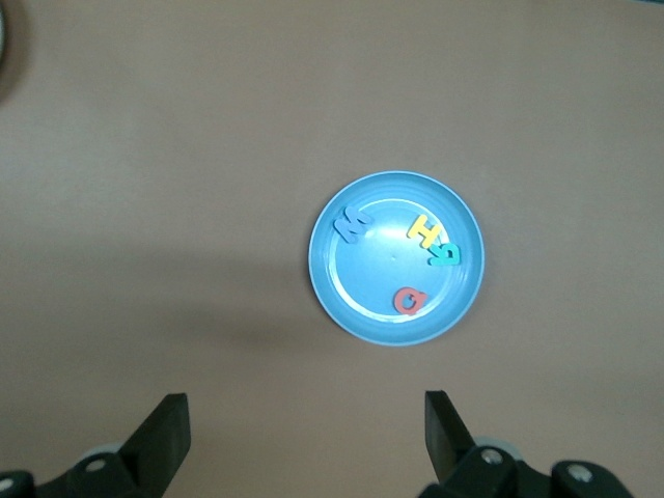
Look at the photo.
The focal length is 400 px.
<question>Can the camera see the flat uppercase letters right now?</question>
<answer>Yes</answer>
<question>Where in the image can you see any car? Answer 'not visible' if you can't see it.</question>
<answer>not visible</answer>
